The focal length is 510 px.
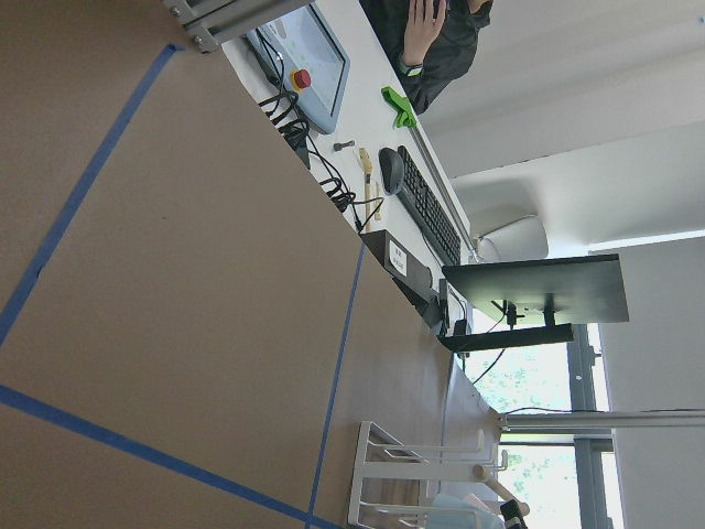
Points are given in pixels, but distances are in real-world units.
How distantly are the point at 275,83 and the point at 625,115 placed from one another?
1.815m

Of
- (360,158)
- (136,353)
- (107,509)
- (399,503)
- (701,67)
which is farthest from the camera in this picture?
(701,67)

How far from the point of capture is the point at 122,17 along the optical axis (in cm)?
44.9

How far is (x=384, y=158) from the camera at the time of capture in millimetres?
1159

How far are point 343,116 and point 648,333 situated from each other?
6.544 feet

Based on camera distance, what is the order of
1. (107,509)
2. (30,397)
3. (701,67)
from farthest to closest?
1. (701,67)
2. (107,509)
3. (30,397)

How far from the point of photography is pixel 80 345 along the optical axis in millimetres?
373

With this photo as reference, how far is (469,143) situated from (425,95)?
966mm

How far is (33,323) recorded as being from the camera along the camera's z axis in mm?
346

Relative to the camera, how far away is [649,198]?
2.301 m

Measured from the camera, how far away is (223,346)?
1.642 ft

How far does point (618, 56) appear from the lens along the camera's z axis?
2137mm

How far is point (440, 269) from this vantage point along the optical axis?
140.4 centimetres

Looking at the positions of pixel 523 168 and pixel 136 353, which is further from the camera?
pixel 523 168

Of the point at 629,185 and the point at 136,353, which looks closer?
the point at 136,353

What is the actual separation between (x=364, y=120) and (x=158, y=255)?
0.757 m

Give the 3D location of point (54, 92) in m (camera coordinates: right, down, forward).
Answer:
(-0.224, -0.131, 0.382)

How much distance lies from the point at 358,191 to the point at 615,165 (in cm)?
160.0

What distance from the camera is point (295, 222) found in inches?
25.26

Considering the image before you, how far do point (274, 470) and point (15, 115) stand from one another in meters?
0.401

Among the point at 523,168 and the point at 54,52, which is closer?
the point at 54,52

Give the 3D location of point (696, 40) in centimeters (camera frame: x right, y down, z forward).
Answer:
(135.6, -89.7, 200.4)

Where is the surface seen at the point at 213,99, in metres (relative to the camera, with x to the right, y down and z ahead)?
(-0.147, -0.176, 0.538)
